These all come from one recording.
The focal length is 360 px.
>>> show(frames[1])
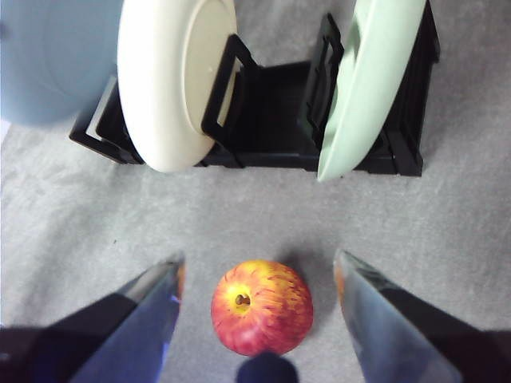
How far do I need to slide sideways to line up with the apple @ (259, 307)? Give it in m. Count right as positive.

-0.001

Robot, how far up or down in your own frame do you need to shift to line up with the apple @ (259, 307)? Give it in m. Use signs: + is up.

-0.092

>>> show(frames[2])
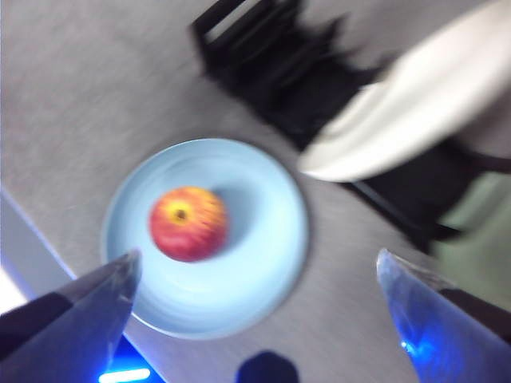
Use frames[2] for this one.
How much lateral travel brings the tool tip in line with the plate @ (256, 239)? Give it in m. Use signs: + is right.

-0.005

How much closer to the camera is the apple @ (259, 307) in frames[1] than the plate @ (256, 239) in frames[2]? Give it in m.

0.124

